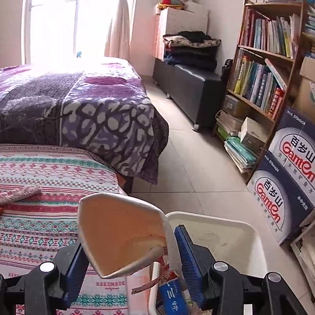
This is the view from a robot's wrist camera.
I'd like to know the width of the squashed paper cup at (120, 232). Give it in centimetres. Format: JSON
Answer:
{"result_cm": 4.5}
Is the patterned cushion at (45, 226) nearer the camera than the squashed paper cup at (120, 232), or is it the reverse? Format: JSON
Answer:
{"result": "squashed paper cup"}
depth from camera for the white bin at (237, 226)
Give it in centimetres. Format: JSON
Answer:
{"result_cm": 35.3}
